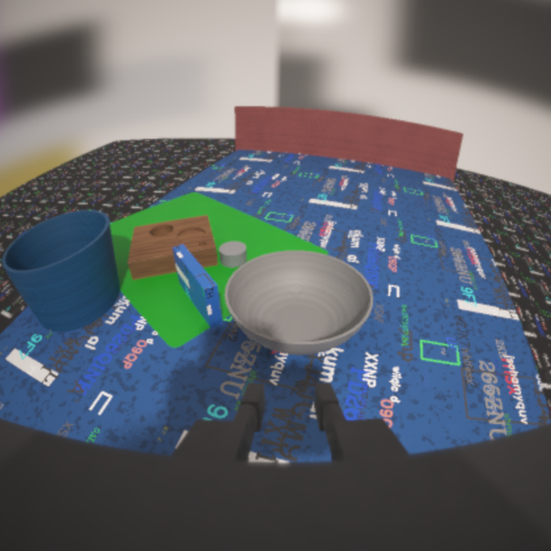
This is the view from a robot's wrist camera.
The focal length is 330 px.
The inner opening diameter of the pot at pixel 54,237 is 14.4 centimetres.
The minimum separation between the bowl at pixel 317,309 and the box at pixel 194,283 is 0.8 centimetres.
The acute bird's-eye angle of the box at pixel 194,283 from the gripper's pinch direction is 54 degrees.
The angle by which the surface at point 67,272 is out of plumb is 6 degrees.
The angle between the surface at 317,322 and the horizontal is 0 degrees.
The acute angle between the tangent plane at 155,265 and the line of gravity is 1 degree.
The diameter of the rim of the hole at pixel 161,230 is 4.0 centimetres.
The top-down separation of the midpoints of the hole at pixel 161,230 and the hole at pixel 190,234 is 5.6 centimetres.
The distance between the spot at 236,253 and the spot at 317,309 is 14.5 centimetres.
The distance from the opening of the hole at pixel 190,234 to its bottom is 0.5 centimetres.
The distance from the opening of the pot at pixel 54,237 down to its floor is 9.6 centimetres.
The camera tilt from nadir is 54 degrees.
